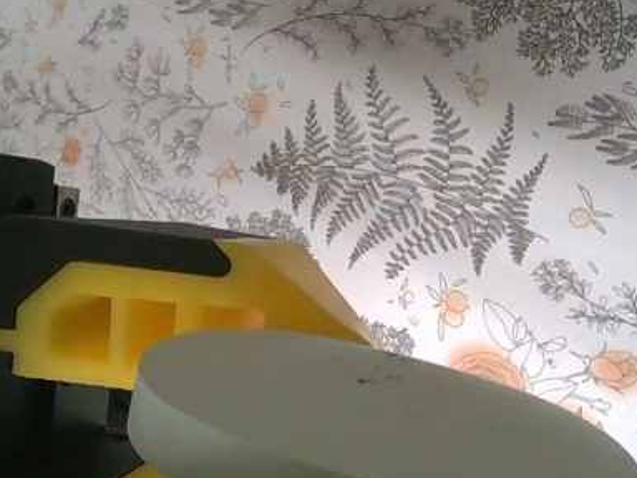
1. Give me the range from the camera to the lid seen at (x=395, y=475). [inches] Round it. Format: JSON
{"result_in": 2}
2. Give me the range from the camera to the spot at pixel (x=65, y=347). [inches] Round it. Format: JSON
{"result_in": 4}
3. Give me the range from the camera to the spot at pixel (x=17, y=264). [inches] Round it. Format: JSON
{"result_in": 4}
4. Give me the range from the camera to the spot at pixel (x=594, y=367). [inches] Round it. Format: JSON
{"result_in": 11}
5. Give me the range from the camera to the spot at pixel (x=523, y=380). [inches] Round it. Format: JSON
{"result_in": 12}
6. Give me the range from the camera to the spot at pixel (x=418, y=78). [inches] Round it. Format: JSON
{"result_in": 13}
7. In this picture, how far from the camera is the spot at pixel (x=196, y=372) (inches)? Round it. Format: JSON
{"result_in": 3}
